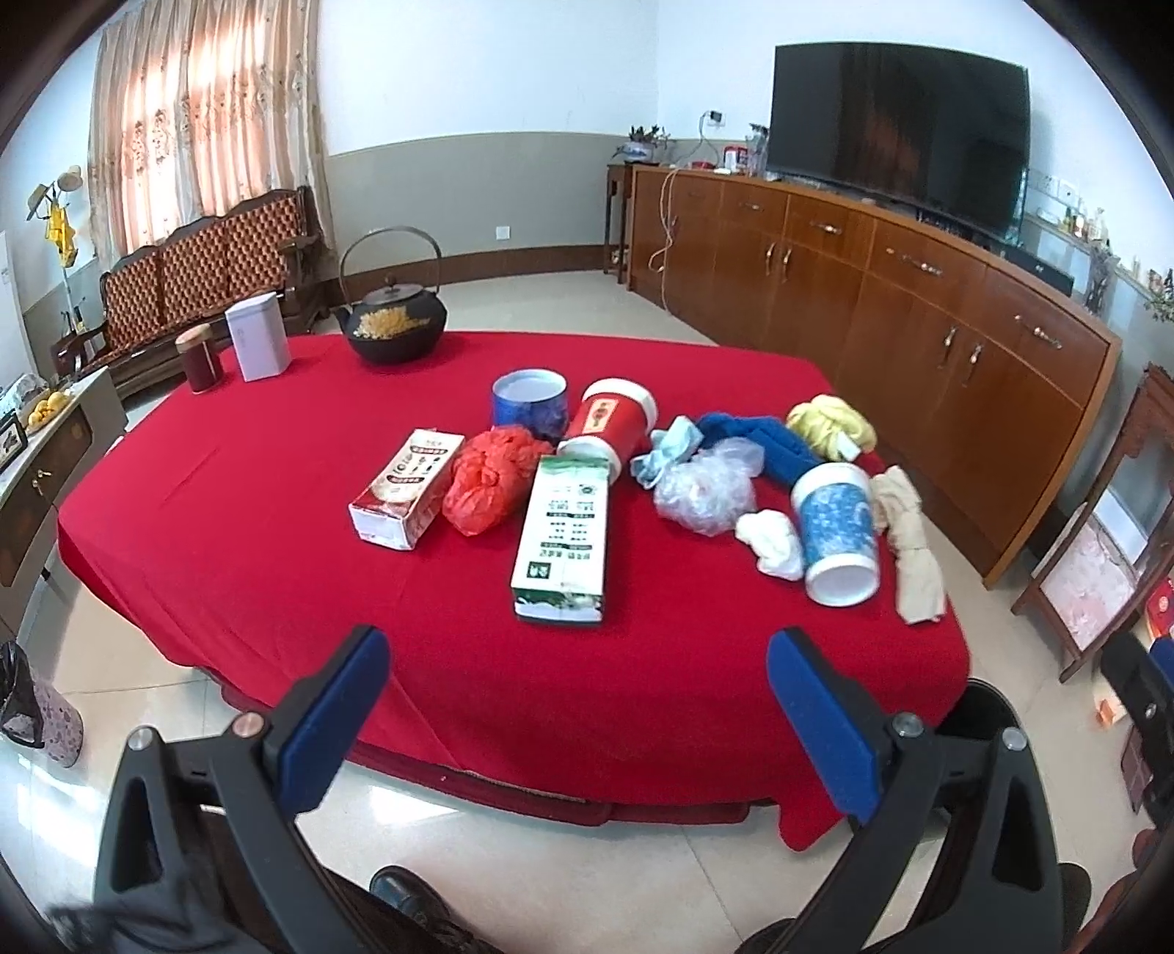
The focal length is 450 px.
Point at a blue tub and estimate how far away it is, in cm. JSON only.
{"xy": [529, 400], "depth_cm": 39.3}
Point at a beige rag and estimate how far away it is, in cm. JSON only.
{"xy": [914, 553], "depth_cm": 28.0}
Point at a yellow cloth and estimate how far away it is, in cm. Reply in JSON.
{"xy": [829, 425], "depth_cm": 39.0}
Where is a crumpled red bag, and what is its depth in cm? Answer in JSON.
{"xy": [487, 478], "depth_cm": 32.7}
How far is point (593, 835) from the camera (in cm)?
51.0
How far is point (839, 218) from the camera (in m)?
1.00
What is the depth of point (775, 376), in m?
0.56
